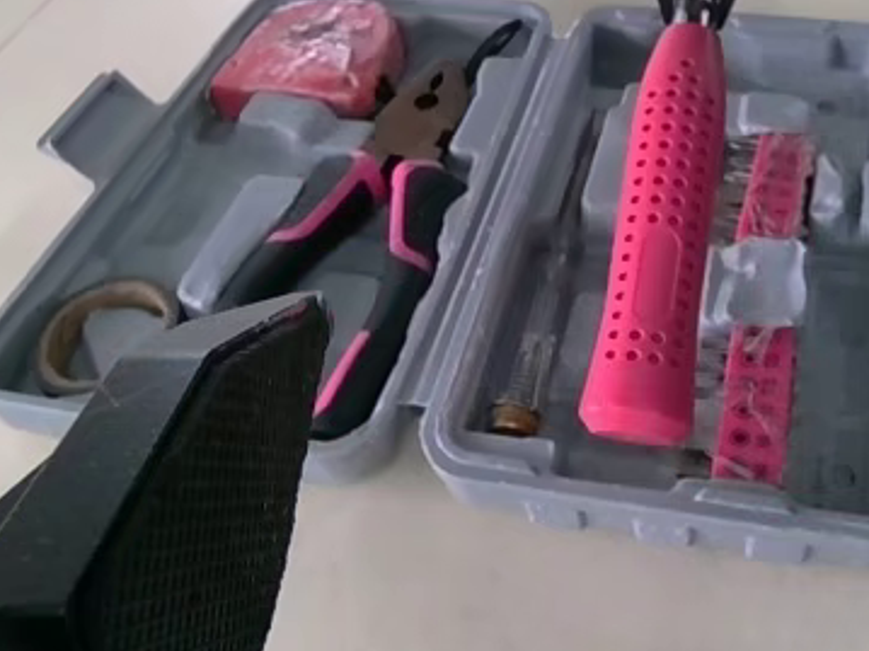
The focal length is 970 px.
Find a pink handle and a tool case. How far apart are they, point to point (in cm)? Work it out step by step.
Pink handle: at (635, 398), depth ≈ 19.7 cm
Tool case: at (194, 185), depth ≈ 31.6 cm
Offset in the image plane ≈ 14.5 cm
Depth offset = 31.6 − 19.7 = 11.9 cm
Distance = √(offset in the image plane² + depth offset²) = √(14.5² + 11.9²) = 18.8 cm
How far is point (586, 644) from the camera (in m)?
0.210
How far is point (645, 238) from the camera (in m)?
0.214
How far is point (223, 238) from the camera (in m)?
0.291
